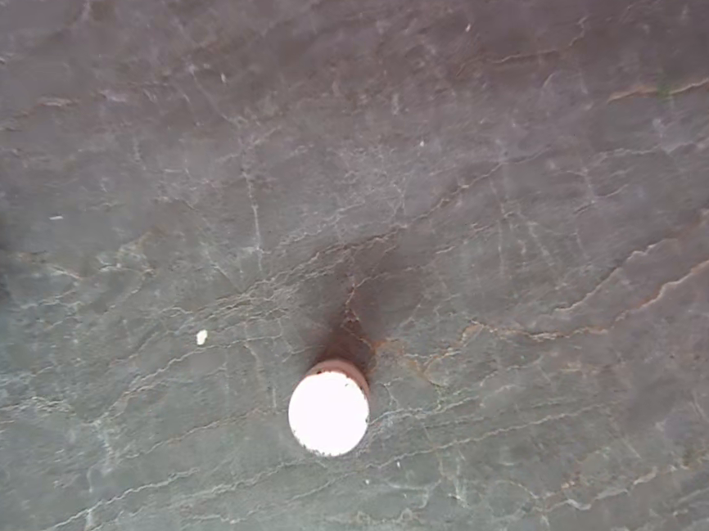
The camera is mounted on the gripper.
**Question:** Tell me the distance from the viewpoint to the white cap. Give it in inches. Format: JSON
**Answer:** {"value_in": 8.5}

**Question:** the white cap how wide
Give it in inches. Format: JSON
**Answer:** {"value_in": 1.2}

